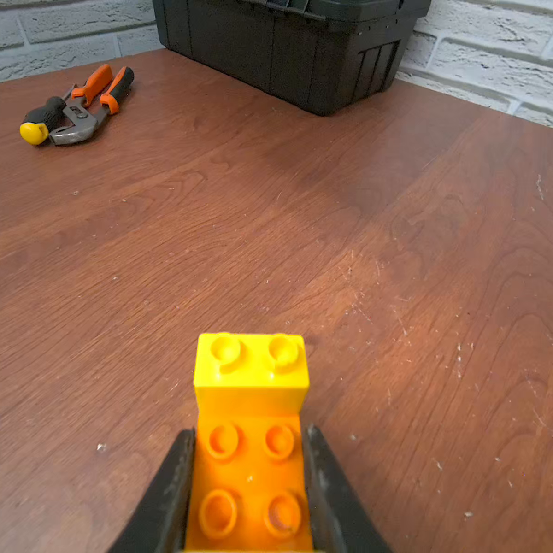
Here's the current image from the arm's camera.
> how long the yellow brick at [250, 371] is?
0.031 metres
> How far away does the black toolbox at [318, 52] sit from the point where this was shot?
0.366 metres
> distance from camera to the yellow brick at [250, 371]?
0.086 metres
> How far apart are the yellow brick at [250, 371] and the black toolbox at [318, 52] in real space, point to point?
0.394 metres
